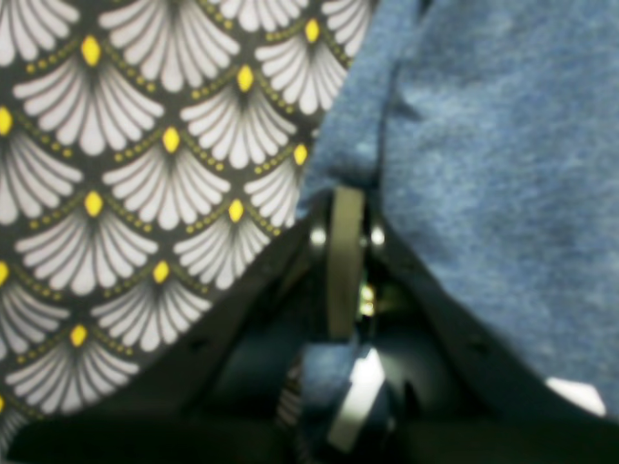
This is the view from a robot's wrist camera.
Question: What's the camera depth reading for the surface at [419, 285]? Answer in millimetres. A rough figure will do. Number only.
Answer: 78

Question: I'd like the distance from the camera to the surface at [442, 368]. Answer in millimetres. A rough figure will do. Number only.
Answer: 61

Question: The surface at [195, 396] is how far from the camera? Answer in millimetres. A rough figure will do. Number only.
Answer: 54

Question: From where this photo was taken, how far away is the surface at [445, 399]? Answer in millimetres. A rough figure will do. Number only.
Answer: 60

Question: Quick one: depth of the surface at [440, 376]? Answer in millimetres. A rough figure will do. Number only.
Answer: 62

